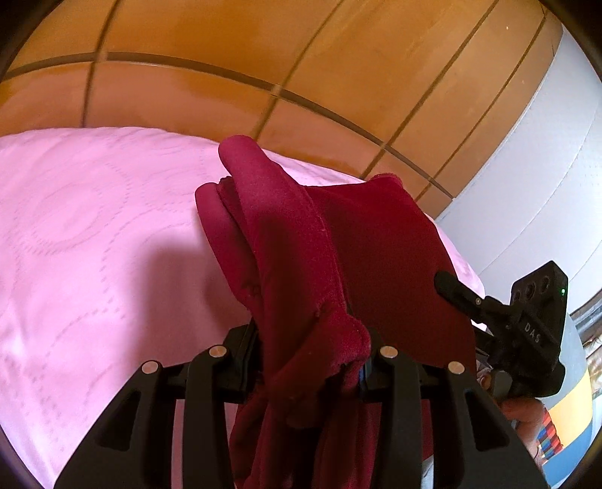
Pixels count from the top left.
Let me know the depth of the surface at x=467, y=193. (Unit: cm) 90.0cm
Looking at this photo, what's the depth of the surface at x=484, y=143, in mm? 703mm
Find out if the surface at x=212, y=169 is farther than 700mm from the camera no
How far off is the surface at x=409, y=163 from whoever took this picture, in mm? 676mm
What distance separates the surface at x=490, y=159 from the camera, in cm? 79.8cm
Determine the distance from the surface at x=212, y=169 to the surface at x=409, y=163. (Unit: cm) 64.5cm
